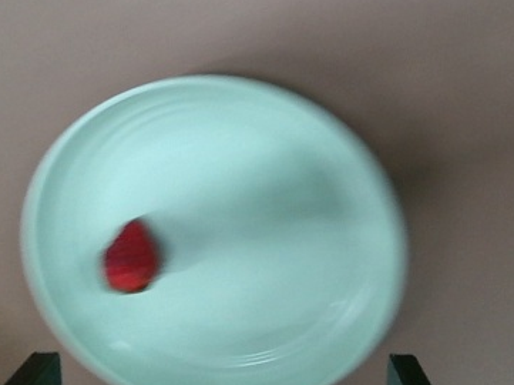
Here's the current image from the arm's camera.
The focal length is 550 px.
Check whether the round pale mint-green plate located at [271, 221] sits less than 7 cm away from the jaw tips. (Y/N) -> N
